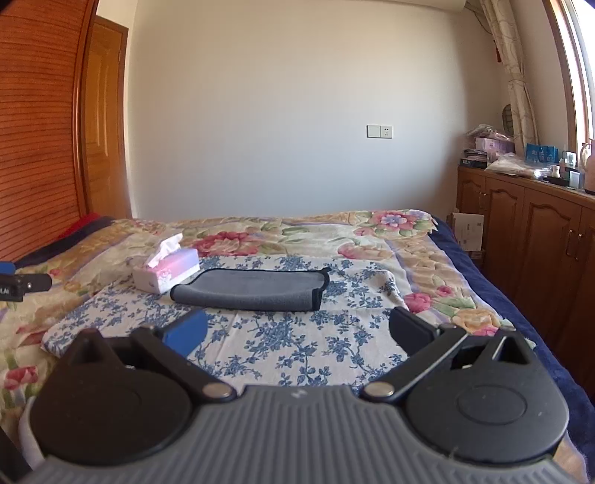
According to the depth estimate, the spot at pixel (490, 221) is 49 in from the camera.
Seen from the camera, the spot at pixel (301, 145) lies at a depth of 66 in.
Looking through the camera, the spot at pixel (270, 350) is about 14 in away.
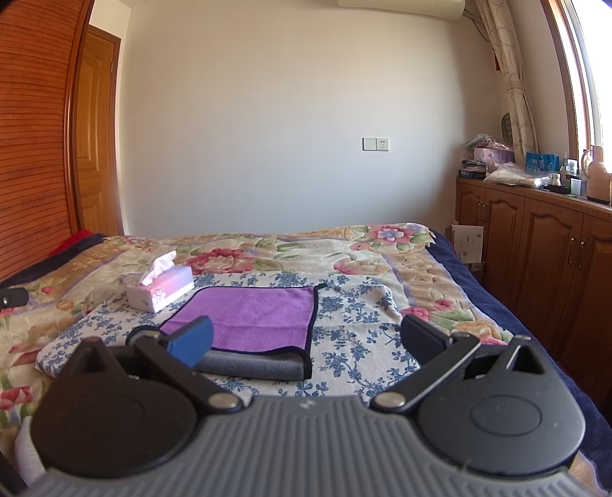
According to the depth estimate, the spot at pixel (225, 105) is 64 in from the camera.
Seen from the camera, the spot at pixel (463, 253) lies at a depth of 58 in.
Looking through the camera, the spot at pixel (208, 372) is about 14 in away.
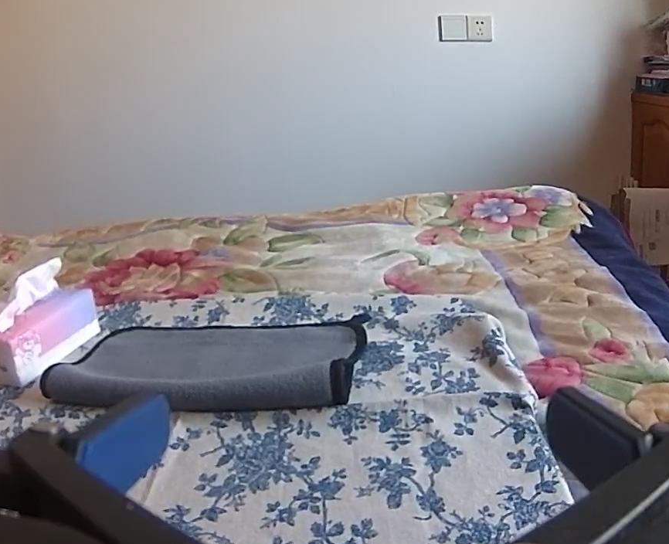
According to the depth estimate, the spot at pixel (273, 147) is 70 in from the camera.
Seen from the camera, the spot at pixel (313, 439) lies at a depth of 17 in.
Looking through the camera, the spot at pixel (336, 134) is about 69 in away.
